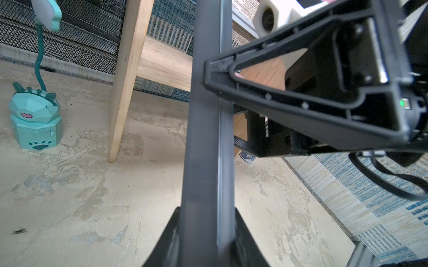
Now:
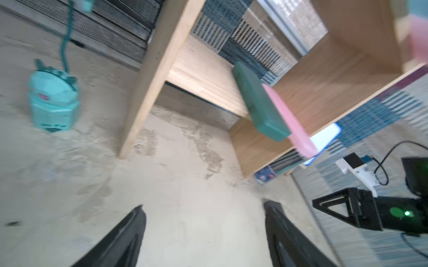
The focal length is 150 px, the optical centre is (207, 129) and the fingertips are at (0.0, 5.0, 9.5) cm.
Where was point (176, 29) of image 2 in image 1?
[135, 30]
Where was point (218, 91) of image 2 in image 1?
[185, 79]
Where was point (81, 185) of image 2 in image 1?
[77, 190]
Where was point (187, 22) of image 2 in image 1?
[142, 22]
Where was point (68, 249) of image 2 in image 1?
[76, 243]
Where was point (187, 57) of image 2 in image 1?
[153, 56]
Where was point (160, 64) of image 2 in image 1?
[128, 62]
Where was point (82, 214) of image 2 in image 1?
[83, 214]
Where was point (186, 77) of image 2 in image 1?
[154, 71]
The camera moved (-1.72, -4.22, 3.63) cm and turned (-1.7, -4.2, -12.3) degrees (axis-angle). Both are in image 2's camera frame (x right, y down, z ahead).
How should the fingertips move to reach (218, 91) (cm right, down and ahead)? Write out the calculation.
Match in image 1: (185, 79)
Lens distortion: small
With the camera's turn undone = (185, 79) rotated by (1.7, 4.2, 12.3) degrees = (208, 72)
Shift in y = 72 − 91 = -19 px
Pixels from centre = 72 − 129 = -57 px
Depth = (focal length × move down − pixels from centre × move ahead) ÷ shift = (150 × (-4.22) − (-57) × 3.63) ÷ (-19) = (-633 − (-206.91)) ÷ (-19) = -426.09 ÷ (-19) = 22.4 cm
Right of the camera ≈ 1.7 cm
Down from the camera ≈ -5.3 cm
From the fingertips = (right, down, depth) − fingertips = (1.7, -5.3, 22.4) − (0.0, 5.0, 9.5) = (1.7, -10.3, 12.9) cm
Between the fingers? no
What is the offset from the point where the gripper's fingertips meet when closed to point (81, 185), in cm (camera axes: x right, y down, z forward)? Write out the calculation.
Match in image 1: (77, 190)
Lens distortion: small
With the camera's turn undone = (77, 190) rotated by (1.7, 4.2, 12.3) degrees = (87, 156)
Shift in y = 156 − 185 = -29 px
Pixels from centre = 156 − 129 = 27 px
Depth = (focal length × move down − pixels from centre × move ahead) ÷ shift = (150 × (-4.22) − 27 × 3.63) ÷ (-29) = (-633 − 98.01) ÷ (-29) = -731.01 ÷ (-29) = 25.2 cm
Right of the camera ≈ -21.2 cm
Down from the camera ≈ 8.9 cm
From the fingertips = (right, down, depth) − fingertips = (-21.2, 8.9, 25.2) − (0.0, 5.0, 9.5) = (-21.2, 3.9, 15.7) cm
Between the fingers? no
